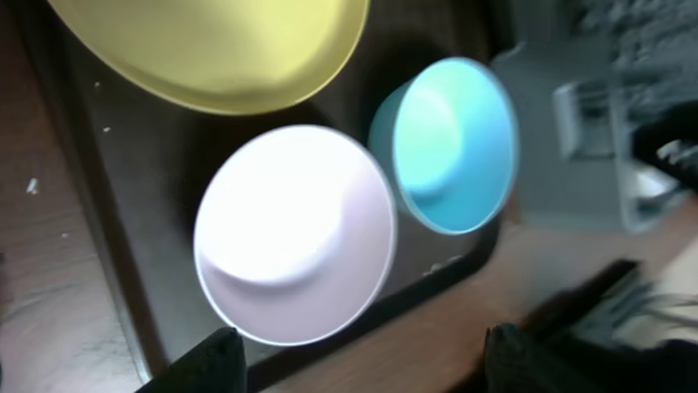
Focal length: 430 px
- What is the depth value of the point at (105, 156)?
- Around 22.2 cm.
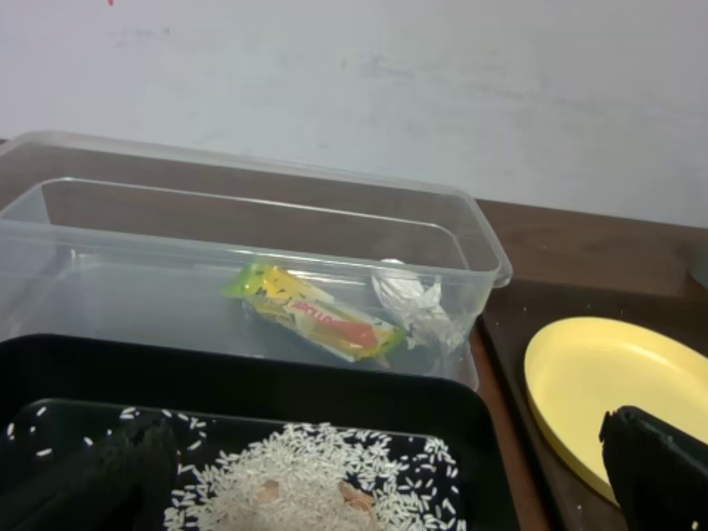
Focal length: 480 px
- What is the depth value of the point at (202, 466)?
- Around 25.6 cm.
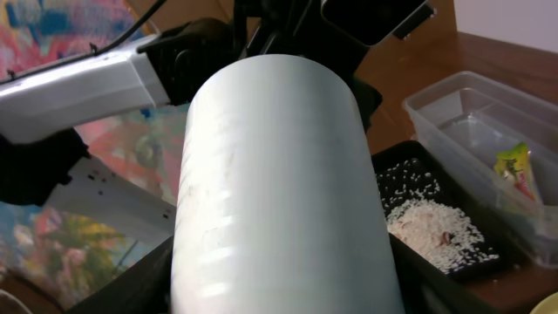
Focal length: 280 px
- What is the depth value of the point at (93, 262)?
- Around 120.6 cm.
